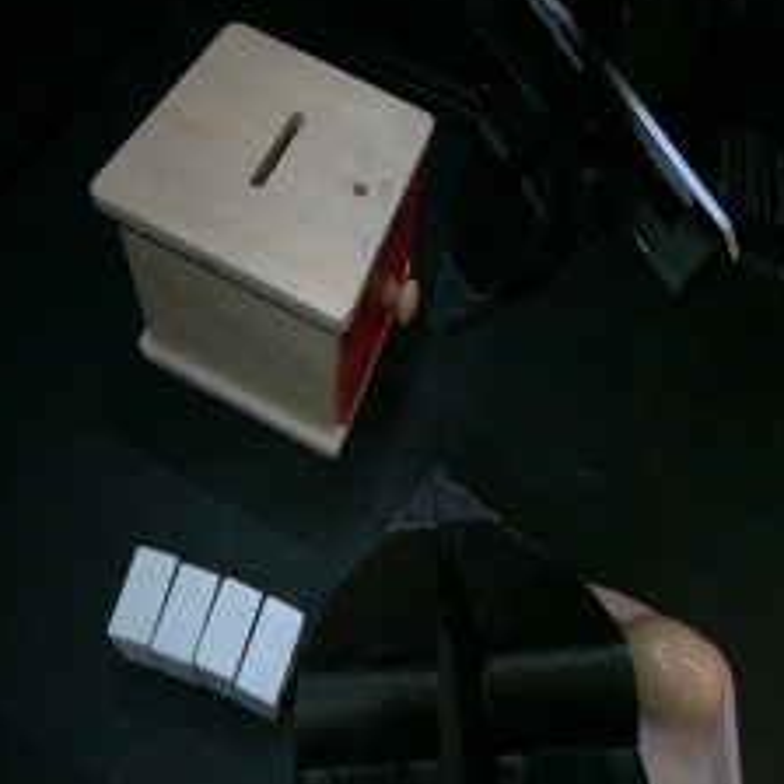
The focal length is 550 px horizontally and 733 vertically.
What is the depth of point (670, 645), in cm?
30.6
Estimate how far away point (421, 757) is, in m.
0.071
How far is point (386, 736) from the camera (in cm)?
7.1
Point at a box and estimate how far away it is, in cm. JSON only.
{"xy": [271, 211], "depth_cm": 30.0}
